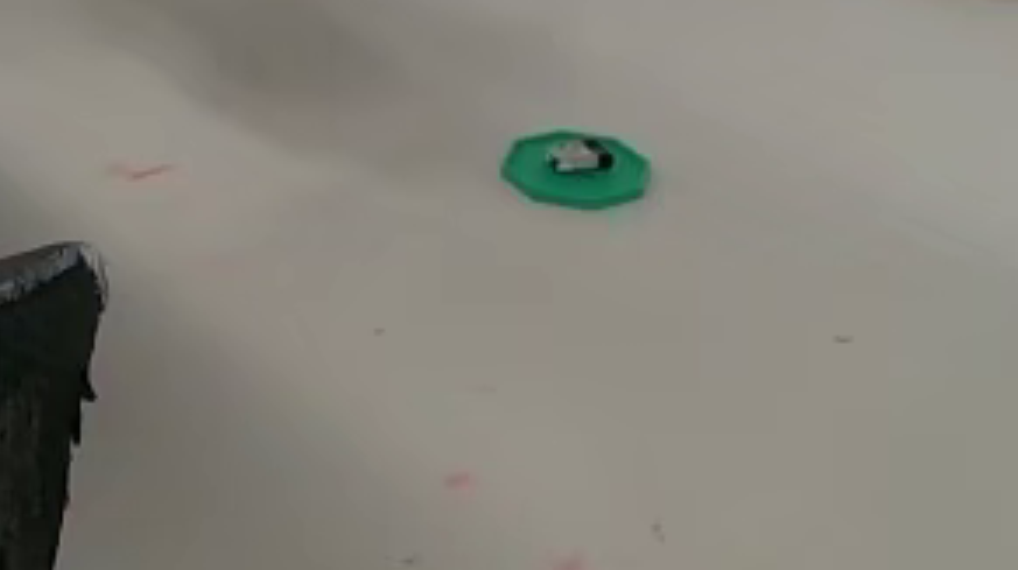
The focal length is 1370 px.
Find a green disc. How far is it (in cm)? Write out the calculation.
Pixel: (585, 173)
Endpoints: (506, 159), (648, 180)
Span in pixels = sqrt((648 - 506)^2 + (180 - 159)^2) = 144 px
Physical span: about 4.6 cm
Distance = focal length * physical span / span in pixels = 1370 * 4.6 / 144 = 43.8 cm
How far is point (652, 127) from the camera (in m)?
0.470
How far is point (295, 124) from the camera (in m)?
0.461
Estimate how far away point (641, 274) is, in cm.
38.5
